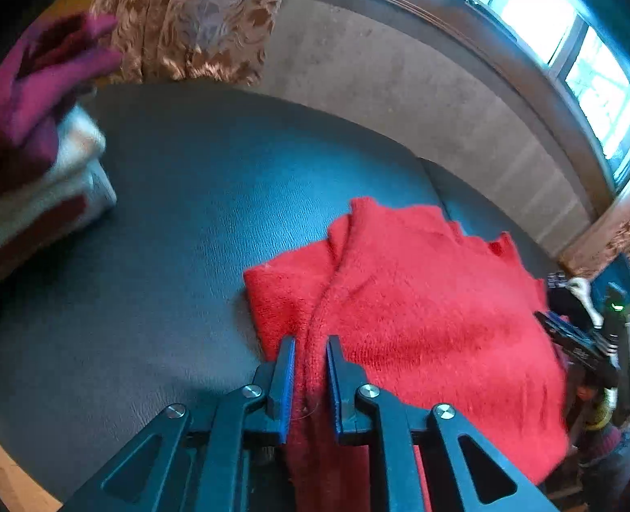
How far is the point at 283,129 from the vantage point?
288 millimetres

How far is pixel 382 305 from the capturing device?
0.144 meters

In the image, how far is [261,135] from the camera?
10.39 inches

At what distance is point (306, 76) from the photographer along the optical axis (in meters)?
0.481

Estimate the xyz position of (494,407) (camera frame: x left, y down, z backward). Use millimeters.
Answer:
(-128, 104, -115)

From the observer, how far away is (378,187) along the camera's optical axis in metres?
0.271

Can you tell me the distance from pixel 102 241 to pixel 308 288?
15.1 centimetres

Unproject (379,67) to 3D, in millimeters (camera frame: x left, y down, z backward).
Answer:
(-152, -448, -445)

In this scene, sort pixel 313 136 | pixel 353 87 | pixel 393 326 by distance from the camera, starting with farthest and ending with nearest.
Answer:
1. pixel 353 87
2. pixel 313 136
3. pixel 393 326

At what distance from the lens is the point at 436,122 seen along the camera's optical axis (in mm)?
522

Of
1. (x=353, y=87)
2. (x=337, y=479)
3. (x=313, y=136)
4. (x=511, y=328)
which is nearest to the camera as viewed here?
(x=337, y=479)

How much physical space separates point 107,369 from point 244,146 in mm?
237

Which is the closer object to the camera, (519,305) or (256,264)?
(256,264)

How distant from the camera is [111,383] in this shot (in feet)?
0.275

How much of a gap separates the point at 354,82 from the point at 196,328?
607 mm

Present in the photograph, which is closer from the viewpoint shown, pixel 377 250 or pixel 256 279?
pixel 256 279

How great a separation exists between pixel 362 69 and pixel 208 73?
13.55 inches

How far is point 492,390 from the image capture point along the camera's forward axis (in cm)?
12.1

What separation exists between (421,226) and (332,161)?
4.89 inches

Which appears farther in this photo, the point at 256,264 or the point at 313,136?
the point at 313,136

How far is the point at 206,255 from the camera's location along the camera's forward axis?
5.93 inches

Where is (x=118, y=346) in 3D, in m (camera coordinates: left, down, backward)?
(0.108, 0.048, -0.097)

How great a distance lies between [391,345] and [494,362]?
99 mm
